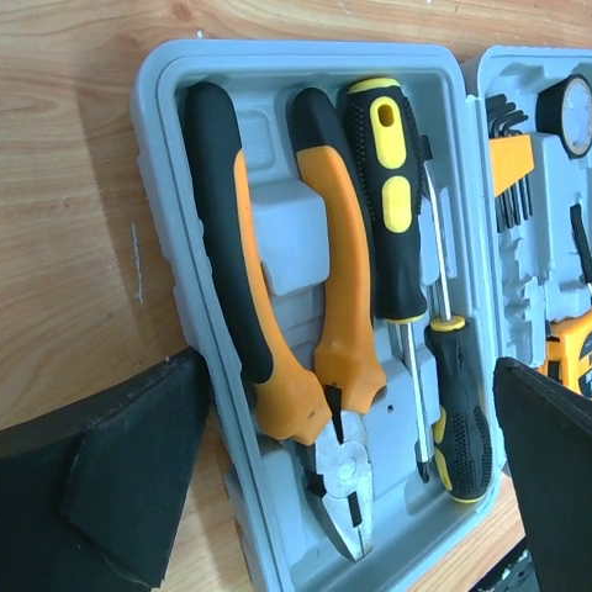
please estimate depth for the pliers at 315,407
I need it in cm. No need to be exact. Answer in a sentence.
The range from the camera to the pliers at 315,407 is 15 cm.
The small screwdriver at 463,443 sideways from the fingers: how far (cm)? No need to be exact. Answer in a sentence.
Laterally, the small screwdriver at 463,443 lies away from the gripper tips by 5 cm right.
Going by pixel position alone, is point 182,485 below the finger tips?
Yes.
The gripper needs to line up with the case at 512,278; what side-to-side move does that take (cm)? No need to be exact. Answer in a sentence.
The off-center distance of the case at 512,278 from the gripper centerline is 8 cm right.
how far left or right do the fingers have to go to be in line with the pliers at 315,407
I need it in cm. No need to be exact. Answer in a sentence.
The sideways correction needed to align the end effector with the pliers at 315,407 is 1 cm left.
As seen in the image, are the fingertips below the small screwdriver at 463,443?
No.
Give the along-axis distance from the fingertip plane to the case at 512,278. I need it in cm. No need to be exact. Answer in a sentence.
Along the gripper's pointing direction, the case at 512,278 lies ahead of the fingertips by 8 cm.
